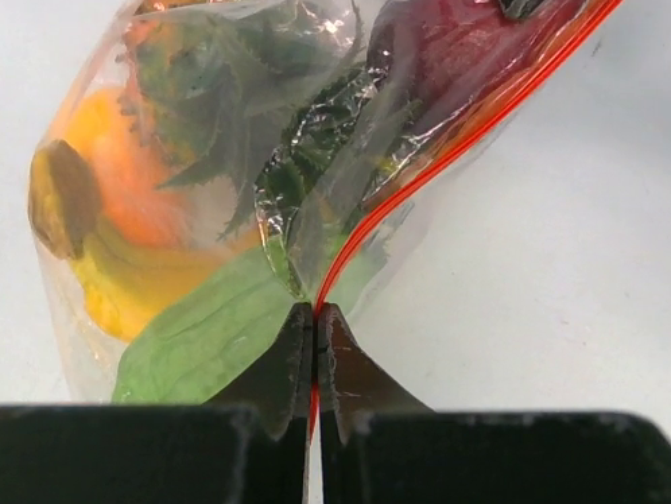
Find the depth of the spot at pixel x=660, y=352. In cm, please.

approximately 25.2 centimetres

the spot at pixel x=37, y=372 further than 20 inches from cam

no

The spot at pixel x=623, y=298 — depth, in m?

approximately 0.256 metres

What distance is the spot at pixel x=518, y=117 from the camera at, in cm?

approximately 26.8 centimetres

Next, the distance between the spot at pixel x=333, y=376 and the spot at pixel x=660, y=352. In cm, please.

approximately 22.4 centimetres

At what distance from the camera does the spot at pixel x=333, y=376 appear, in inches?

approximately 3.6 inches

